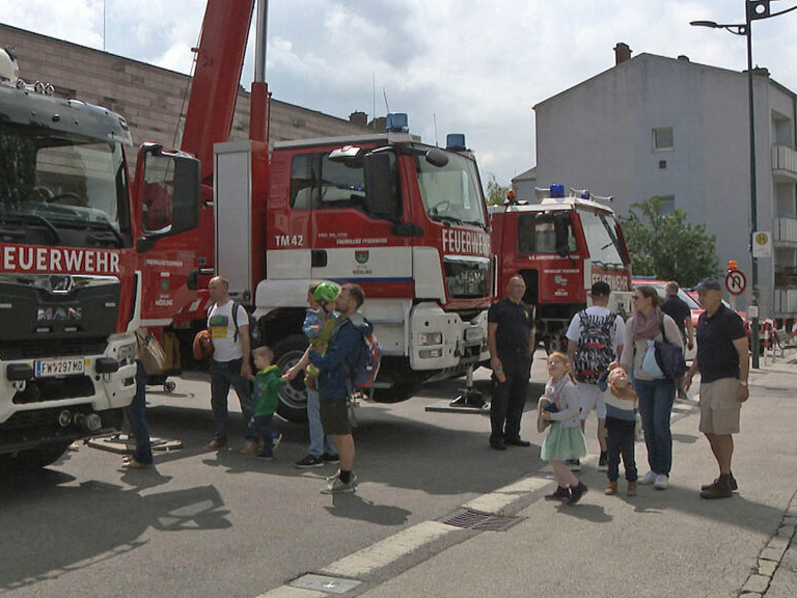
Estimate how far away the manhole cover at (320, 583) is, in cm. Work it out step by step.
Edge pixels: (293, 580), (354, 589)
Actual size ≈ 33.4 cm
Apparent size = sqrt((354 - 293)^2 + (589 - 580)^2) = 62 px
Focal length ≈ 990 px
Depth = focal length * actual size / apparent size = 990 * 33.4 / 62 = 533.3 cm
